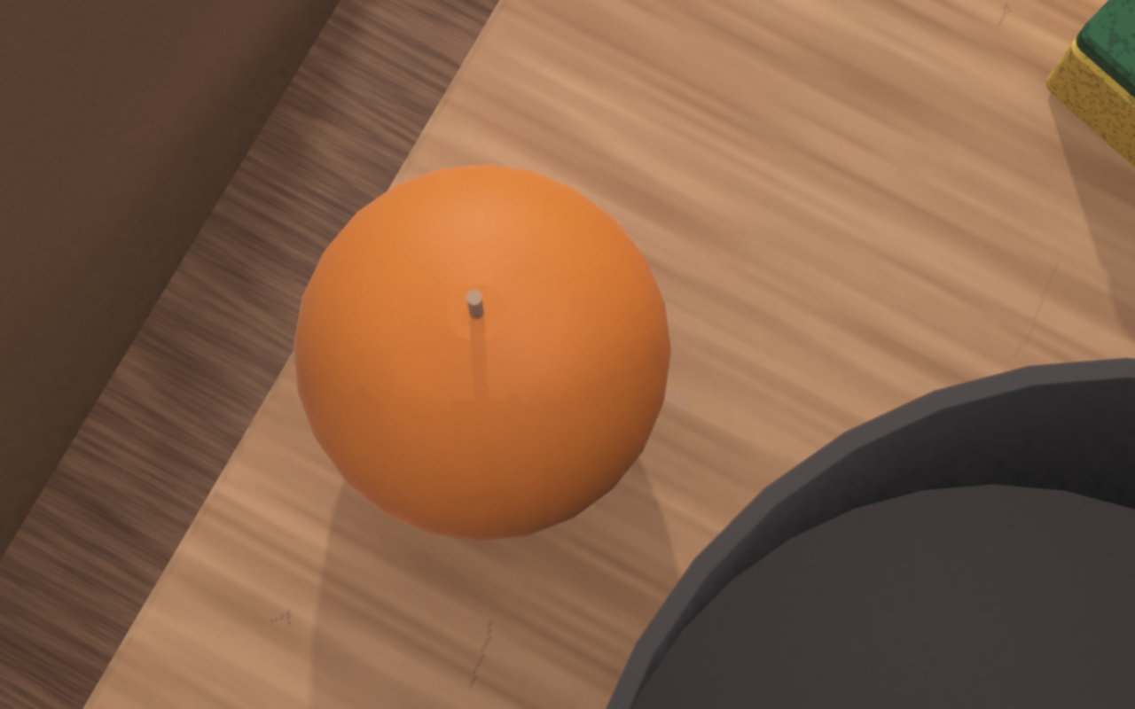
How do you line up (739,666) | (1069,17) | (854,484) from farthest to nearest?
(1069,17)
(739,666)
(854,484)

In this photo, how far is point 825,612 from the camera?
1.224 ft

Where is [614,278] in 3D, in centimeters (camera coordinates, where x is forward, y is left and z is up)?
(33.5, -0.8, 1.3)

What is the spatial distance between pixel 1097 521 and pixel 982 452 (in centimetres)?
4.8

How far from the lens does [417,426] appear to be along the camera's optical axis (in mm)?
326

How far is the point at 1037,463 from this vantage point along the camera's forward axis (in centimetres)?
35.6

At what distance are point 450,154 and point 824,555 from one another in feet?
0.362

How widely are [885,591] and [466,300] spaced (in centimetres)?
10.7

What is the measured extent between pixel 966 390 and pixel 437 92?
103.6 cm

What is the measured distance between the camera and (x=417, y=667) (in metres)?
0.374

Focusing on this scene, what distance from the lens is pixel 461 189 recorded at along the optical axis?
13.30 inches

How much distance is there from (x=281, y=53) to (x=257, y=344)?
18.8 centimetres

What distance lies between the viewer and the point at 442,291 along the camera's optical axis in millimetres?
326

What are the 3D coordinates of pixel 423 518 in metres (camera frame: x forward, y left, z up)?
(0.341, 0.025, -0.029)

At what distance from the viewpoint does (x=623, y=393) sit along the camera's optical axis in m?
0.334

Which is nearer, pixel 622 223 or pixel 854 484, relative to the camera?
pixel 854 484

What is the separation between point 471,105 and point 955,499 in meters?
0.125

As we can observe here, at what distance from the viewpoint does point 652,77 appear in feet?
1.313

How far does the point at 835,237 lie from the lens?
1.290ft

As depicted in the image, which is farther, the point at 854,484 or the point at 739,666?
the point at 739,666

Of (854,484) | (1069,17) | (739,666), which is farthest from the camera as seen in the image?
(1069,17)

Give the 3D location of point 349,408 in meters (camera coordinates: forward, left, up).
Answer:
(0.332, 0.037, -0.009)
